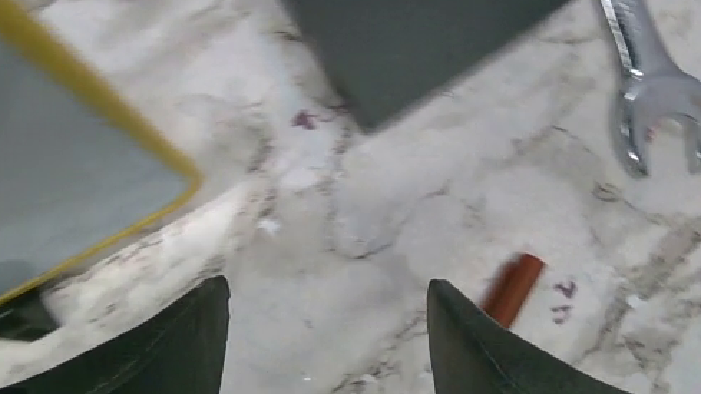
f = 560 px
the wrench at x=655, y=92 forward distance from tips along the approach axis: 4.7 inches
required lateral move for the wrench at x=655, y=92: right
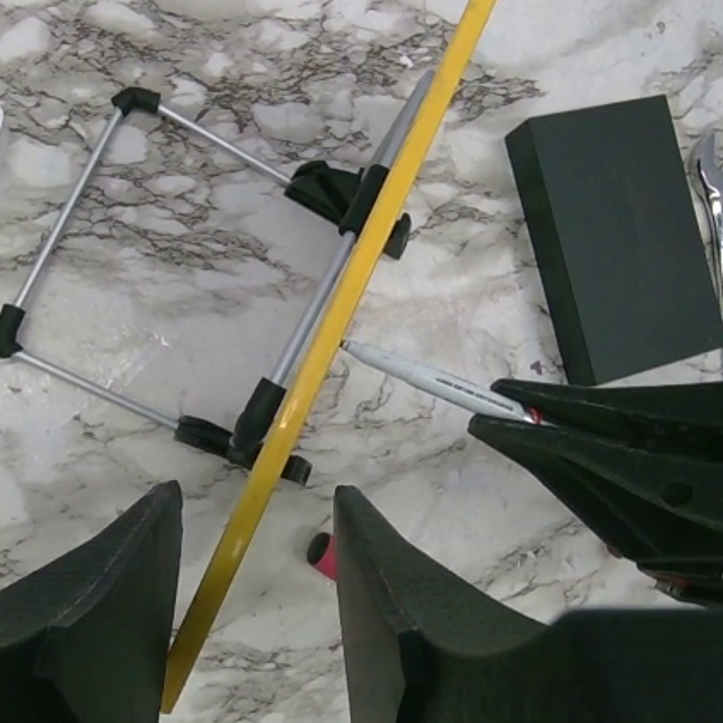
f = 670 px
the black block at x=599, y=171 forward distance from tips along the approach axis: 10.8 inches
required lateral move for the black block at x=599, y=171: right
